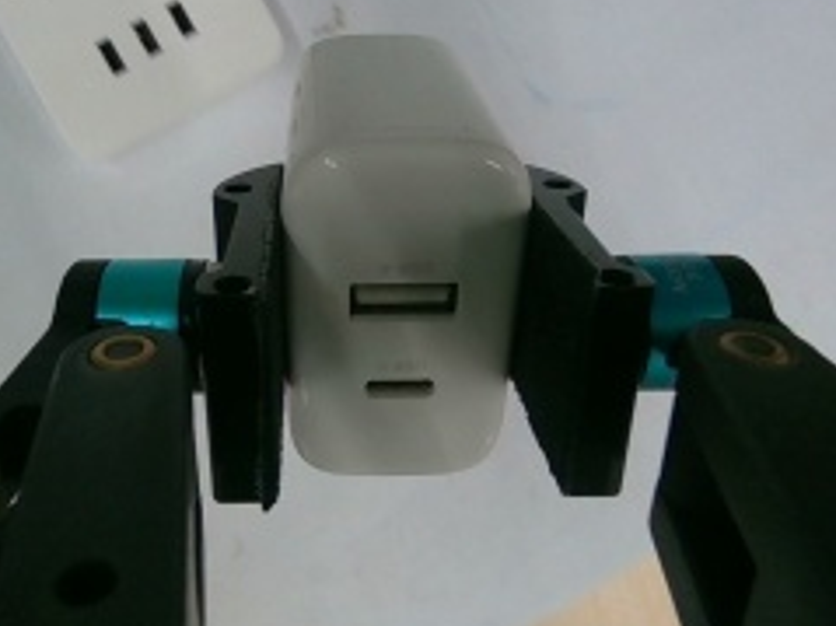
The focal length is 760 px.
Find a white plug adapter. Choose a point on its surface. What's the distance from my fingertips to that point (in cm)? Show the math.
Where the fingertips would meet: pixel (377, 274), depth ≈ 11.2 cm
White plug adapter: pixel (407, 180), depth ≈ 9.4 cm
Ahead = object depth − fingertip depth = 9.4 − 11.2 = -1.8 cm
Right of the fingertips ≈ 0.2 cm
Down from the fingertips ≈ -1.3 cm
Distance = √(ahead² + right² + down²) = √((-1.8)² + 0.2² + (-1.3)²) = 2.2 cm
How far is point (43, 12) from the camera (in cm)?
26.4
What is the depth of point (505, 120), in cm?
31.5
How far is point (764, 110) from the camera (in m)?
0.328
